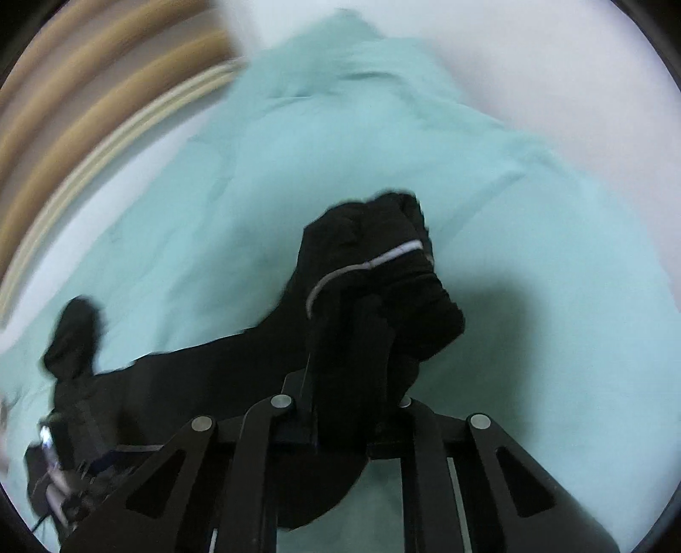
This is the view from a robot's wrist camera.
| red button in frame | 0 |
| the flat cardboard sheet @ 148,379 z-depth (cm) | Not in view |
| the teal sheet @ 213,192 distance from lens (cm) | 43.5 |
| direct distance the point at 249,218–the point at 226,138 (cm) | 29.7 |
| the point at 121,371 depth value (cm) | 30.5 |
